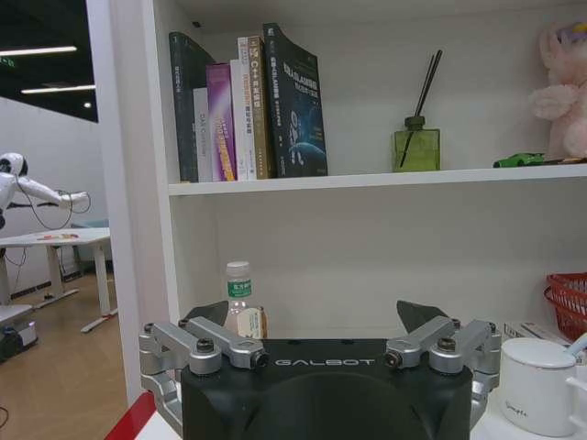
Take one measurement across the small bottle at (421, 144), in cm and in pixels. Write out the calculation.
Actual size ≈ 9.1 cm
Edges: (394, 144), (439, 144)
Size in the image = 439 - 394 = 45 px
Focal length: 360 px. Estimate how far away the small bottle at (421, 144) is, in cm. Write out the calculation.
Depth = focal length * actual size / size in the image = 360 * 9.1 / 45 = 72.8 cm
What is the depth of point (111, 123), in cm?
83.1
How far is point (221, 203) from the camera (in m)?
0.83
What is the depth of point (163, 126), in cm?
58.1
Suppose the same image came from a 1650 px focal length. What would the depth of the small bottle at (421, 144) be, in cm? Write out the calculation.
Depth = focal length * actual size / size in the image = 1650 * 9.1 / 45 = 333.7 cm
